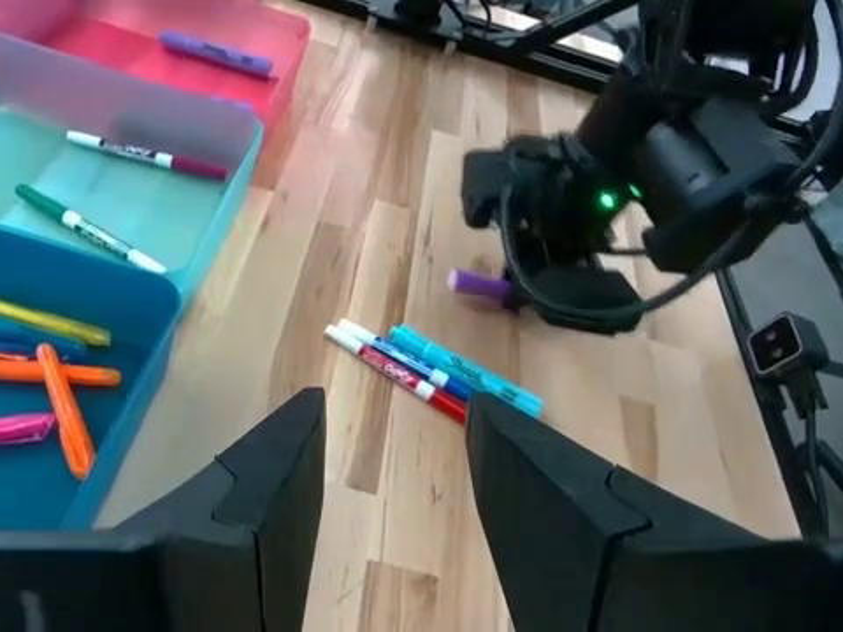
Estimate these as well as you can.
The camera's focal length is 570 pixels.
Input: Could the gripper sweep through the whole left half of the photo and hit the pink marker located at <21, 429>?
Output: yes
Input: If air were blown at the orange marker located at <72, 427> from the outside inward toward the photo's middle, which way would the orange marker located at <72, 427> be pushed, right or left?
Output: right
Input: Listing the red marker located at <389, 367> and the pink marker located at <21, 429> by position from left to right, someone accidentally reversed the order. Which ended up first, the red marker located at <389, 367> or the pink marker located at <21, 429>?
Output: the red marker
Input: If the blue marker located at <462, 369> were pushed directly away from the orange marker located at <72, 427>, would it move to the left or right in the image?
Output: right
